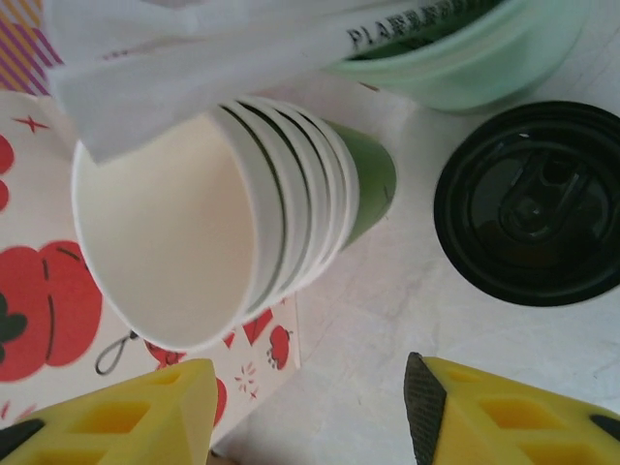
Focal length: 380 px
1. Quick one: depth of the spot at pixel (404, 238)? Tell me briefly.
The camera is 0.261m from the spot at pixel (404, 238).
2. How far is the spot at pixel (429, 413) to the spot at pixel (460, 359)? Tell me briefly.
Estimated: 0.206m.
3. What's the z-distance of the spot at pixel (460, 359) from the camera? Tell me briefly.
0.258m from the camera.
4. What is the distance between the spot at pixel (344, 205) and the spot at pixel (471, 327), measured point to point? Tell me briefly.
Roughly 0.149m in a straight line.
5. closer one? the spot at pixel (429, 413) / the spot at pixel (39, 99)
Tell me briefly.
The spot at pixel (429, 413) is nearer the lens.
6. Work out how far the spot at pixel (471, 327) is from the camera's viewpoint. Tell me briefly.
Close to 0.250m.
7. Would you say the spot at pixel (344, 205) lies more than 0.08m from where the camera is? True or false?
true
